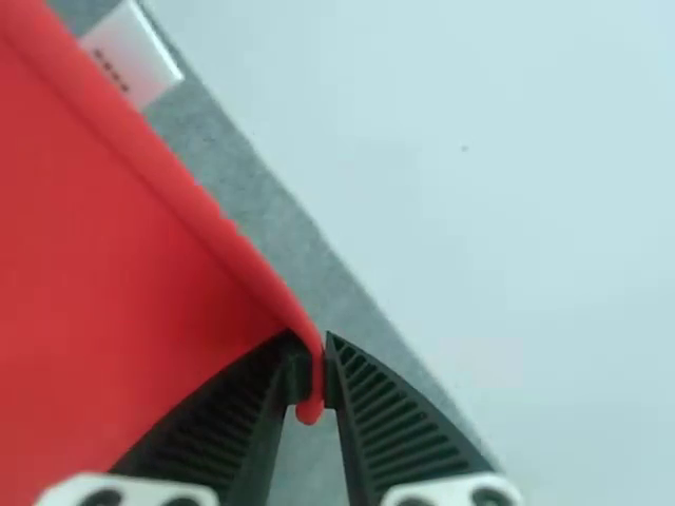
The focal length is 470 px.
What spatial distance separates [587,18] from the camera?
0.718 feet

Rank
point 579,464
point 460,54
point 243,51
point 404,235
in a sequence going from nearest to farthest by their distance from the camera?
point 460,54 → point 243,51 → point 404,235 → point 579,464

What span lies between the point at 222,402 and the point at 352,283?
0.276m

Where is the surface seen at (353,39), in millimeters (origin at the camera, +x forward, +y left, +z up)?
(262, -3, 117)

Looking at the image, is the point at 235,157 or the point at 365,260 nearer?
the point at 235,157

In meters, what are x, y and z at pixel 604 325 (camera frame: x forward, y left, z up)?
(0.330, -0.178, -0.049)

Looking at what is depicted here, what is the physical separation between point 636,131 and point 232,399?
0.242m

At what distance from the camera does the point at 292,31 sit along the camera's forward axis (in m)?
0.269

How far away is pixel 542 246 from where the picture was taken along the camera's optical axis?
0.305 m

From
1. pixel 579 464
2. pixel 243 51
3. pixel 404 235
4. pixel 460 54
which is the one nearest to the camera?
pixel 460 54

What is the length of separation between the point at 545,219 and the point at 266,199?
180 mm

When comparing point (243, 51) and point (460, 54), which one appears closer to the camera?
point (460, 54)

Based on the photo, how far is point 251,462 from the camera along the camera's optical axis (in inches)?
3.30

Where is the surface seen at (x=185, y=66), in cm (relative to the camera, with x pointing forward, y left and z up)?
(29.6, 10.1, 11.6)

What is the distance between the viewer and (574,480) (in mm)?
466

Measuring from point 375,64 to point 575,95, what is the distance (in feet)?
0.346

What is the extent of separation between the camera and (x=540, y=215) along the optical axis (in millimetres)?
292

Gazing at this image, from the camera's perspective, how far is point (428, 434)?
8.9cm

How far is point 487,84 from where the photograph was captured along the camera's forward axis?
0.253m

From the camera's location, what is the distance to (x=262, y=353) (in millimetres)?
116

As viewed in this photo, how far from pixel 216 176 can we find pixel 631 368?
319 mm

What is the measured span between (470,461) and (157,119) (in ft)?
0.842
